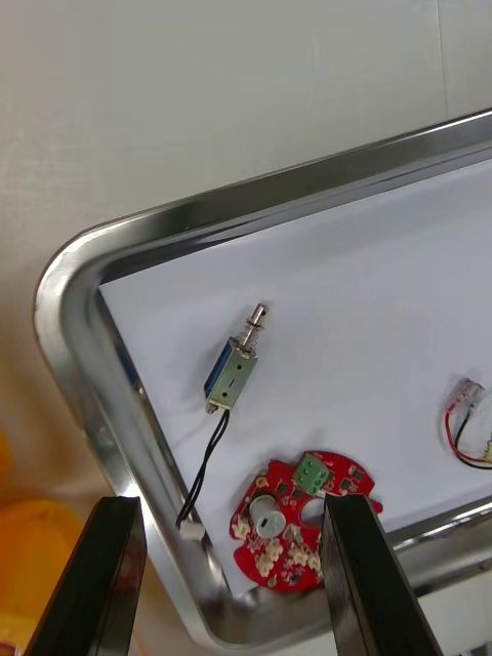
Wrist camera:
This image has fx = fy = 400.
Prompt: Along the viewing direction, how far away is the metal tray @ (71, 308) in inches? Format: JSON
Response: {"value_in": 6.1}

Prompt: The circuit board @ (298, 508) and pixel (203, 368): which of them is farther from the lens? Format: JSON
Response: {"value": "circuit board @ (298, 508)"}

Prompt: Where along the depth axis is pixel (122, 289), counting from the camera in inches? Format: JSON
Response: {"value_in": 7.0}

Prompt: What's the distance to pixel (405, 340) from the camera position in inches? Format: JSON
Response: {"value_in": 8.4}

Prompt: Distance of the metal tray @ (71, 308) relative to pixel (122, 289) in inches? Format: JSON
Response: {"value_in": 1.1}

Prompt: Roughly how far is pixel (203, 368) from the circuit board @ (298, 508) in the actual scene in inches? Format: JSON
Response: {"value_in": 4.1}

